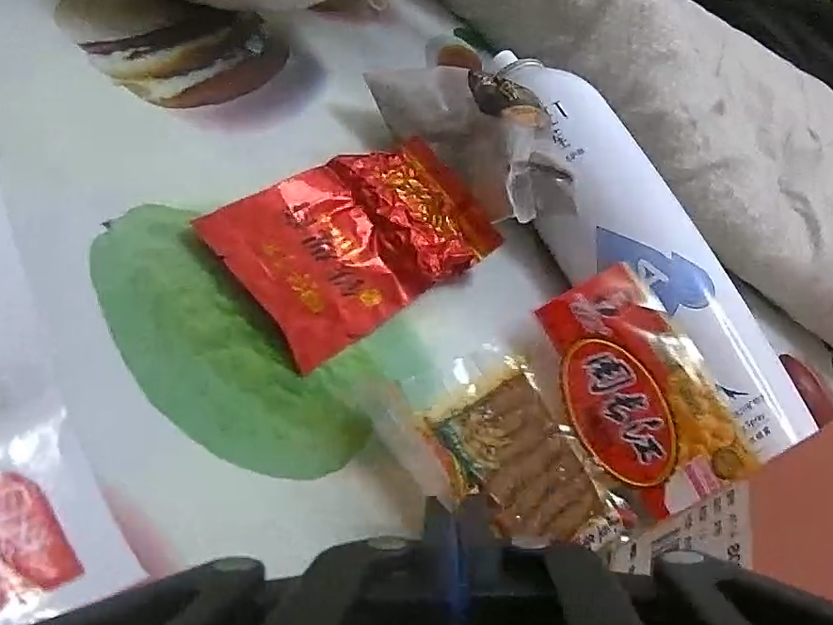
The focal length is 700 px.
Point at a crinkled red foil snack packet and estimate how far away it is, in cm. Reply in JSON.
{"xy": [334, 248], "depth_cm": 21.1}
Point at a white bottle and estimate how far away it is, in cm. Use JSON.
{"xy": [632, 218], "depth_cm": 26.0}
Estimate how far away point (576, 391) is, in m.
0.238
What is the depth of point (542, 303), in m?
0.274
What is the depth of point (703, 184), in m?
0.372
